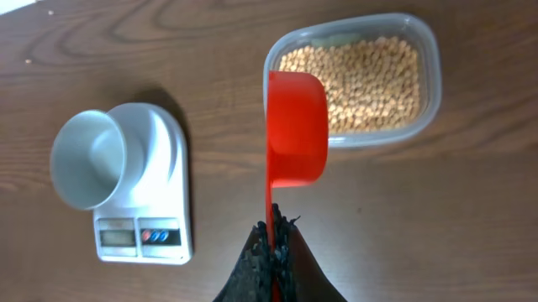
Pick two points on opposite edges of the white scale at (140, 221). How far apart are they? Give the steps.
True size: about 21.7 cm
Edge pixels: (142, 103), (142, 262)
Apparent size = 262 - 103 = 159 px
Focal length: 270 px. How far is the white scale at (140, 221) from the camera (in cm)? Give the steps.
Depth = focal length * true size / apparent size = 270 * 21.7 / 159 = 36.8 cm
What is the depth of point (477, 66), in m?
0.29
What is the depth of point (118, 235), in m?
0.38
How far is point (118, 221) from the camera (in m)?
0.38
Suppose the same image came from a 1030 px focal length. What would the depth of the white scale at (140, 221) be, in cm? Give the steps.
Depth = focal length * true size / apparent size = 1030 * 21.7 / 159 = 140.6 cm
